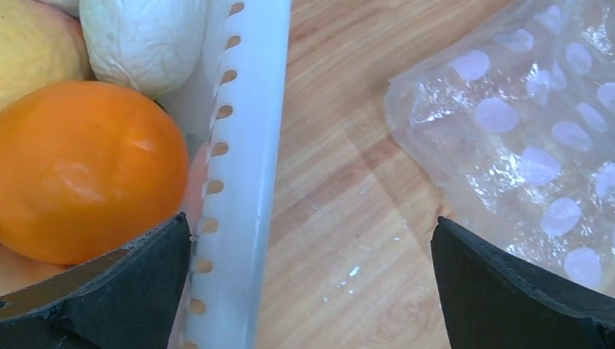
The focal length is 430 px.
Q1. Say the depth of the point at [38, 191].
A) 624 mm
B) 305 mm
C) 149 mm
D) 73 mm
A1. C)

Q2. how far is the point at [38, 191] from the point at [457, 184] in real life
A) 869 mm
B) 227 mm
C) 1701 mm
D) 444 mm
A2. B)

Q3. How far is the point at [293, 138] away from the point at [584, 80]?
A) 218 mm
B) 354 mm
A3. A)

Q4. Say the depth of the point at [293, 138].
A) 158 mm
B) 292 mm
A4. B)

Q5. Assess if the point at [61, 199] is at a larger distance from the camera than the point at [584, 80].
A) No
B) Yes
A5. A)

